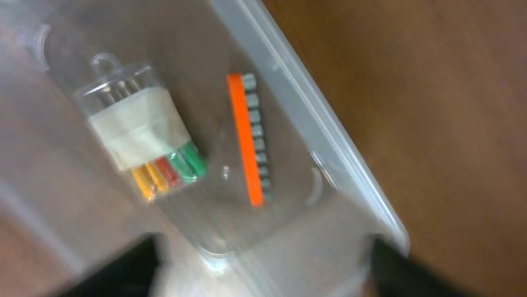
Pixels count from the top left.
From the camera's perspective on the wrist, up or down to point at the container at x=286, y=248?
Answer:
down
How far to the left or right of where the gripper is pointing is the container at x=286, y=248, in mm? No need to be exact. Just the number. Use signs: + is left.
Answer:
-26
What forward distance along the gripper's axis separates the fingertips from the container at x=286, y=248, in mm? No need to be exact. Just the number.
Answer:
144
